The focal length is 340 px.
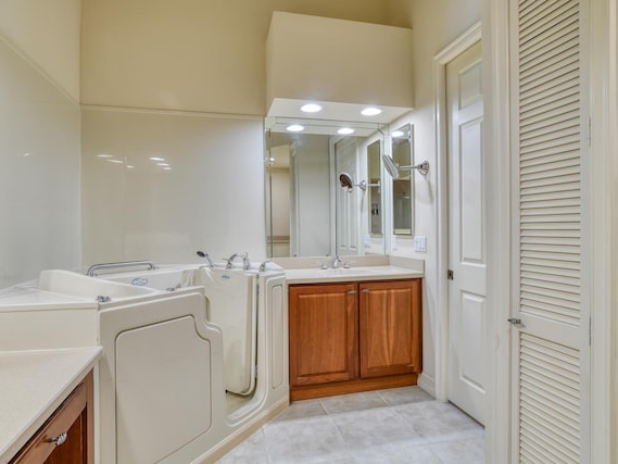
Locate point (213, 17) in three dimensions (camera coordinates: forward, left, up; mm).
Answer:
(2662, 752, 1680)

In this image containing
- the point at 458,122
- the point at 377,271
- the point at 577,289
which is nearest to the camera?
the point at 577,289

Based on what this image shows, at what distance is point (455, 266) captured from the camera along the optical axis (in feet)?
7.40

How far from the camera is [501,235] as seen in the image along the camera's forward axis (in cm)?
132

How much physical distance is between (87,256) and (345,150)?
2.24 meters

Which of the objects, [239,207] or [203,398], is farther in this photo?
[239,207]

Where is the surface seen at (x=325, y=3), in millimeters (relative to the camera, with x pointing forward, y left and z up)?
(2846, -134, 1899)

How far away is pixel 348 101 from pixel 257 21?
1073 mm

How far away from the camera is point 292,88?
2.36 metres

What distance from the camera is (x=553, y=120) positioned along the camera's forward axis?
45.1 inches

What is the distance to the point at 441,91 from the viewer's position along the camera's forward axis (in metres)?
2.33

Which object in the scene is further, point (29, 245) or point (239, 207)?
point (239, 207)

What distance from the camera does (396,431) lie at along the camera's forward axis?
1986 millimetres

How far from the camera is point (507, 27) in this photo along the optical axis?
129cm

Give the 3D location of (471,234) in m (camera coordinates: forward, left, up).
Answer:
(2.11, -1.00, -0.01)

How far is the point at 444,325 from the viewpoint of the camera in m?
2.34

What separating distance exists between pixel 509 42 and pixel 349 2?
2.07 meters

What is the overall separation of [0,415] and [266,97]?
8.23 feet

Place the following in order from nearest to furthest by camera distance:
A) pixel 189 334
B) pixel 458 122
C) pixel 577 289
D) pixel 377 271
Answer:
pixel 577 289 → pixel 189 334 → pixel 458 122 → pixel 377 271

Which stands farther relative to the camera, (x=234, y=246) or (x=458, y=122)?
(x=234, y=246)

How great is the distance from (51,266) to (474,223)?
2.54m

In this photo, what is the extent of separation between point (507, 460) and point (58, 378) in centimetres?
156

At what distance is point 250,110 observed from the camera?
276 centimetres
